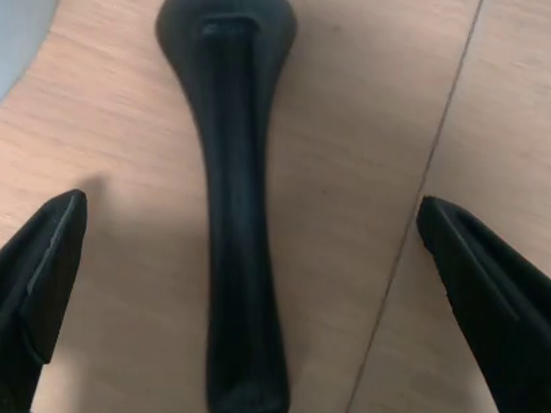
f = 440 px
Please determine whether the surface at (137, 108) is closer to the camera than the black utensil located at (241, 300). Yes or no?
no

Give the depth of the surface at (458, 284) relative to the camera. I need it in inches. Round it. Digits only.
4

Estimate how far the surface at (80, 335) lies from the black utensil located at (241, 300) in the physical scene. I need it in inches. Round it. Digits only.
2

how far between the surface at (300, 15) and the surface at (486, 139)
I need it in inches. Round it. Digits only.
3

Where along the depth axis is the surface at (332, 178), counting from the camera in inches? Round it. Digits only.
6

Looking at this photo, is the surface at (331, 316) farther from the camera than the surface at (300, 15)? Yes or no?
no

Determine whether the surface at (80, 335) or the surface at (486, 139) is closer to the camera.
surface at (80, 335)

How far do you reckon the surface at (458, 284) is from the surface at (137, 108) in inches? Round it. Digits only.
4

